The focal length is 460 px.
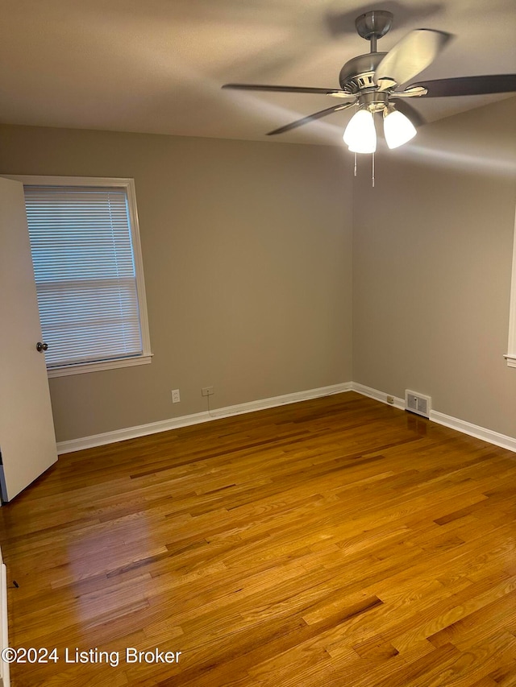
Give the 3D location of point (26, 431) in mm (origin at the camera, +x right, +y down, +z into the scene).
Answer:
(-1596, 605, 3145)

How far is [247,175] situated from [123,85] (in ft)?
5.43

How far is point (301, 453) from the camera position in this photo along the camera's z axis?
349cm

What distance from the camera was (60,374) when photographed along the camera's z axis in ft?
11.8

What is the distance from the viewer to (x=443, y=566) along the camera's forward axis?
220 cm

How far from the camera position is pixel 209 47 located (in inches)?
82.9

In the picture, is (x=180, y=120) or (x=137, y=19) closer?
(x=137, y=19)

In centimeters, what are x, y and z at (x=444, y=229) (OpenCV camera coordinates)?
(149, -91, 364)

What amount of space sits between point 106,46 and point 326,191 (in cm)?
276

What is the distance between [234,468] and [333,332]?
6.61 feet

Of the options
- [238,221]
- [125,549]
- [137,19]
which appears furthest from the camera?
[238,221]

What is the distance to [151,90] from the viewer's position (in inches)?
104

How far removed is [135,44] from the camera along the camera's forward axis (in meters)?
2.06

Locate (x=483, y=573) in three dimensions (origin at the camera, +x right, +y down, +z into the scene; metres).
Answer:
(1.06, 1.08, 2.14)

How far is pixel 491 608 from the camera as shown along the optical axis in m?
1.93

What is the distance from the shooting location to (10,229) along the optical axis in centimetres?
303

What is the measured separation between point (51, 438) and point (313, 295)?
2.67 metres

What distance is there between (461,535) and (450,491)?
458 millimetres

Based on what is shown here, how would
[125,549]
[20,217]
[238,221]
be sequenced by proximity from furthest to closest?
[238,221] → [20,217] → [125,549]

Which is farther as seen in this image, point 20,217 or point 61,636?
point 20,217

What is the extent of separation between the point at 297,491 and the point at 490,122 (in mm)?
2862

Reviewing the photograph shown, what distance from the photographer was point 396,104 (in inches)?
80.0

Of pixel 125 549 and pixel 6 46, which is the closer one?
pixel 6 46
